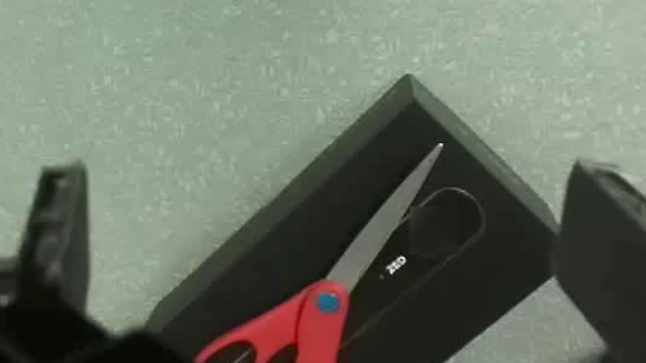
For the spot at pixel [43, 241] versus the spot at pixel [261, 99], closer to the camera is the spot at pixel [43, 241].
The image puts the spot at pixel [225, 135] at a depth of 0.513m.
As the crow flies, the spot at pixel [225, 135] to the spot at pixel [571, 361] is 0.223m.
Weighing the spot at pixel [98, 290] against the spot at pixel [477, 171] for camera distance, the nearer is the spot at pixel [477, 171].
A string stretched from the spot at pixel [261, 99] to the spot at pixel [98, 290] would measure 0.158m.
The distance between the lens and the spot at pixel [208, 176] is 0.520m.
The estimated depth of the spot at pixel [571, 361] from the camera is 0.534m.
